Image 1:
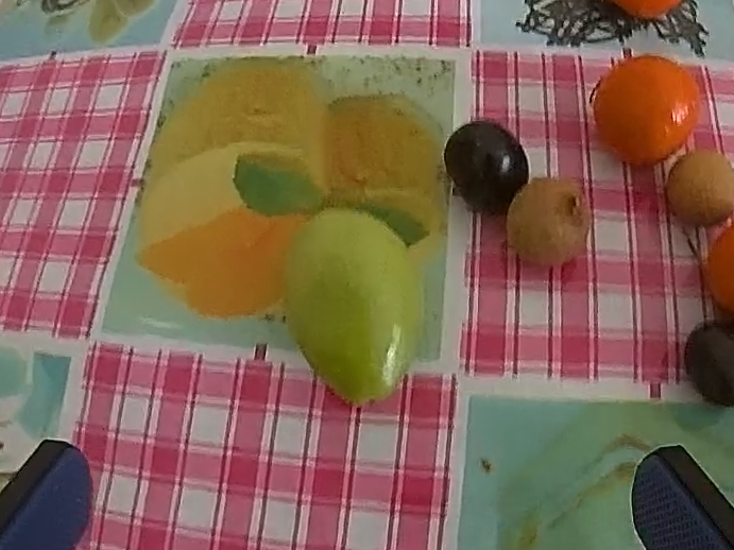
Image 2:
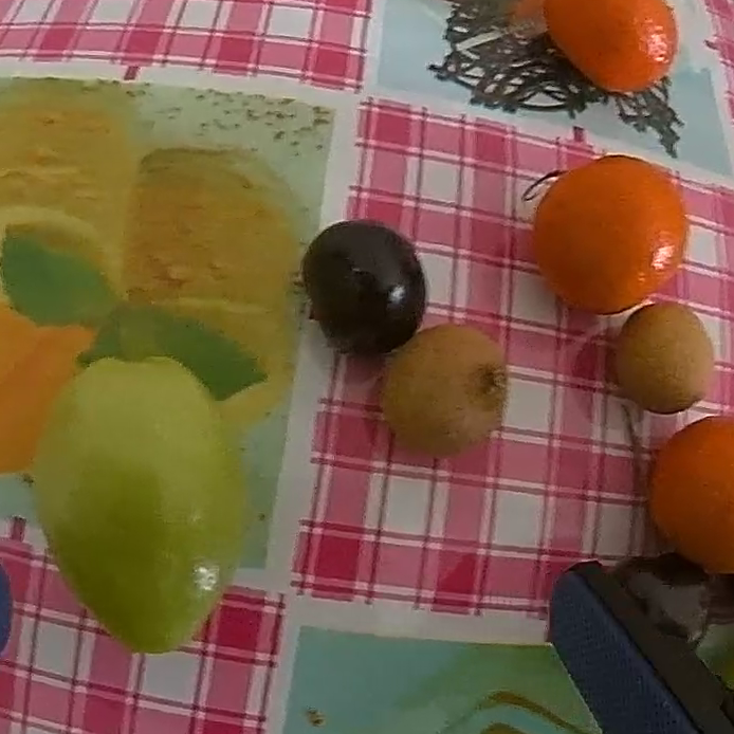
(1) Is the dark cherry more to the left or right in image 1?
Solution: right
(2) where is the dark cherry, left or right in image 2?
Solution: right
